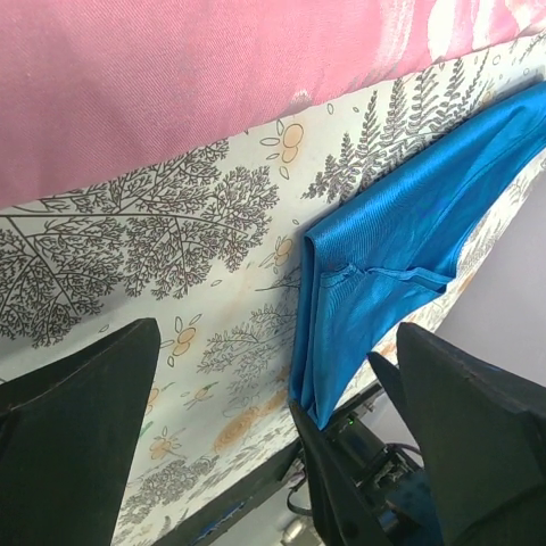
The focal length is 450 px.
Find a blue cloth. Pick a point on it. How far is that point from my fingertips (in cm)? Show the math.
Where the fingertips would meet: pixel (275, 331), depth ≈ 14.9 cm
Blue cloth: pixel (381, 256), depth ≈ 28.4 cm
Forward = object depth − fingertip depth = 28.4 − 14.9 = 13.5 cm
Right of the fingertips ≈ 6.6 cm
Down from the fingertips ≈ -3.1 cm
Straight-line distance = √(forward² + right² + down²) = √(13.5² + 6.6² + (-3.1)²) = 15.3 cm
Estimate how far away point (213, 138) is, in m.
0.118
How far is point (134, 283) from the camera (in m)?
0.154
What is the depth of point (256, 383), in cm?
29.3
